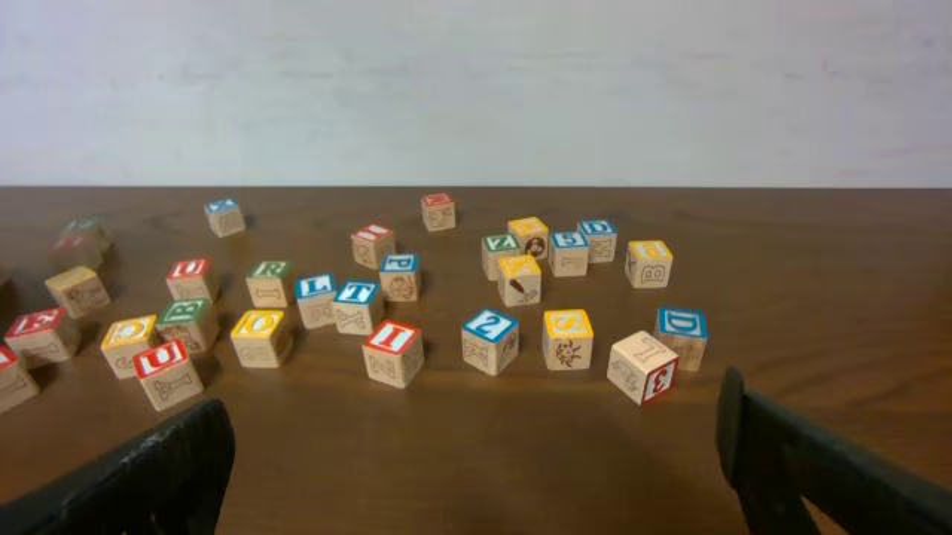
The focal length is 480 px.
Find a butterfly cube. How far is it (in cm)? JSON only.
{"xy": [491, 329], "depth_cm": 32.9}
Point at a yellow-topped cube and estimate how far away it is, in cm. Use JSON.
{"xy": [567, 329], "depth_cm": 32.6}
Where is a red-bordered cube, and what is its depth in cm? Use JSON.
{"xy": [40, 339], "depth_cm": 34.9}
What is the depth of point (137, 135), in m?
0.63
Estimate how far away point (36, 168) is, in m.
0.67
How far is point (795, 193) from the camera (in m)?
0.56
